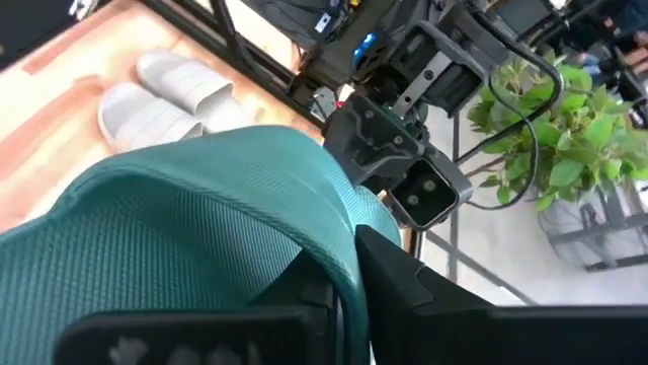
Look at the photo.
Question: Give the depth of the spot at pixel (584,175) relative to the camera. Use millimeters.
Answer: 391

Question: Of the spot at pixel (139,226) and the spot at pixel (408,73), which one is farther from the camera?
Answer: spot at pixel (408,73)

Question: does the spot at pixel (85,73) sit further than 300 millimetres away from the lens
Answer: yes

Question: What is the true 3D distance from the spot at pixel (275,263) to the spot at pixel (85,73)? Use millimeters.
Answer: 531

Question: Order the spot at pixel (275,263) and the spot at pixel (437,191) by distance to the camera: which is closest?
Answer: spot at pixel (275,263)

Question: How far away does the spot at pixel (194,135) sit from the point where this was shot? Use millimeters.
Answer: 496

